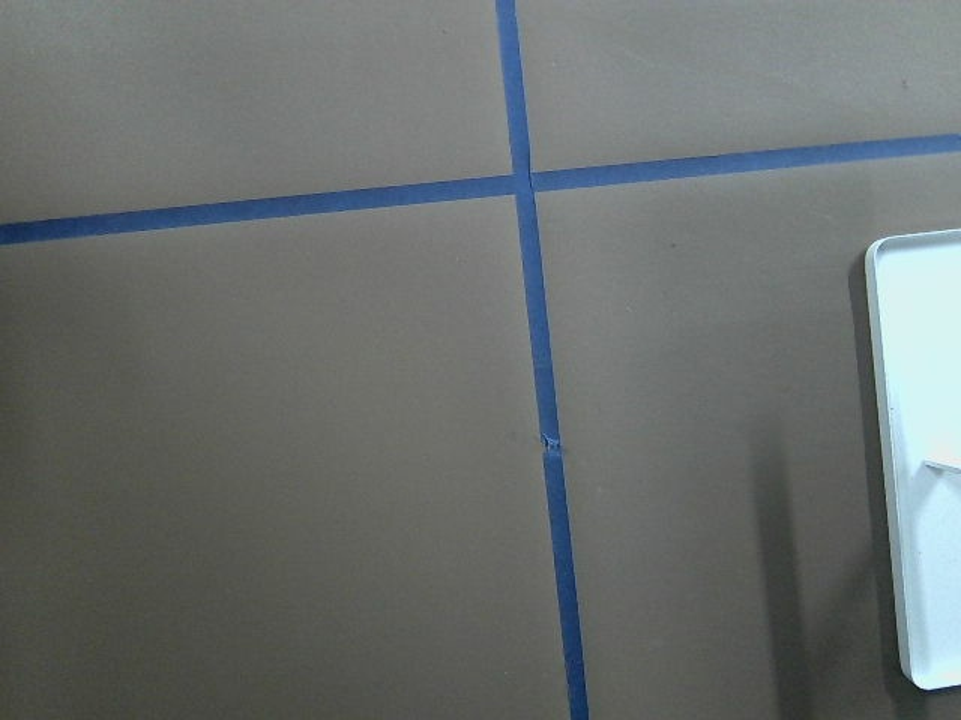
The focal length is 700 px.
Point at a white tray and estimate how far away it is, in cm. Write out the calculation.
Pixel: (912, 269)
Edges: (913, 236), (913, 681)
Size in the image = 681 - 236 = 445 px
Physical size: about 23.6 cm
Depth = focal length * physical size / size in the image = 700 * 23.6 / 445 = 37.1 cm
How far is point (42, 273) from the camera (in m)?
0.342
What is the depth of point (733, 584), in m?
0.368
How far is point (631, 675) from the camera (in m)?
0.367
